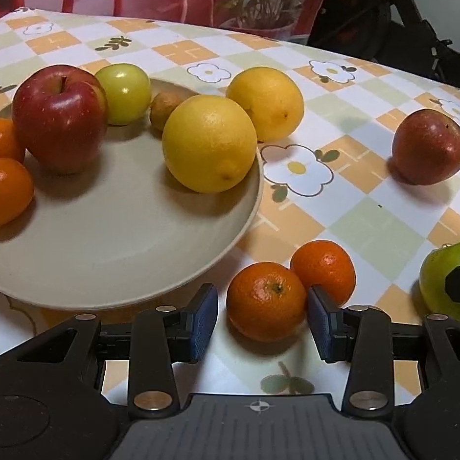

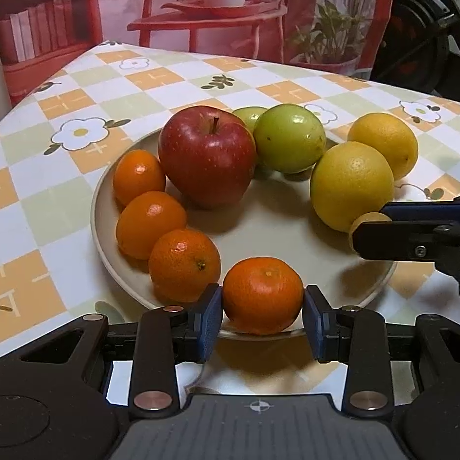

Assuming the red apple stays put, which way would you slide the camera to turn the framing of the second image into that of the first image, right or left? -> right
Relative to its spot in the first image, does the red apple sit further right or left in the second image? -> right
